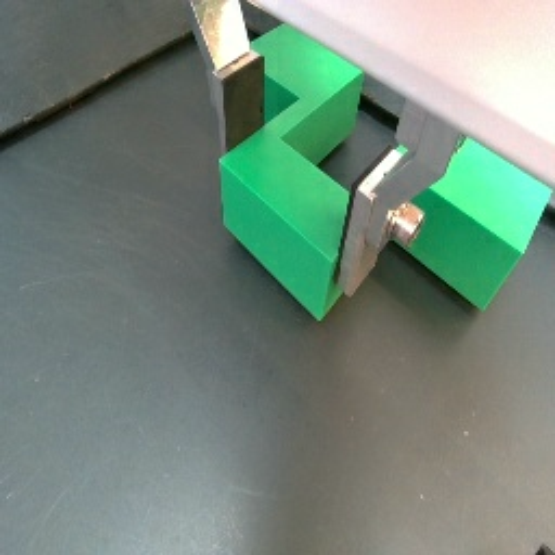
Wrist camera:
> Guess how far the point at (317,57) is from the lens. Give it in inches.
About 8.2 inches.
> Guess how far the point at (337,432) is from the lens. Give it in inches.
About 5.1 inches.
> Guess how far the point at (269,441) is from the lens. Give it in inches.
About 5.0 inches.
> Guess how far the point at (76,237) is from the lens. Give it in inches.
About 6.7 inches.
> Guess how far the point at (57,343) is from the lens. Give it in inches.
About 5.6 inches.
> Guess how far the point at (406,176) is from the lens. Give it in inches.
About 4.0 inches.
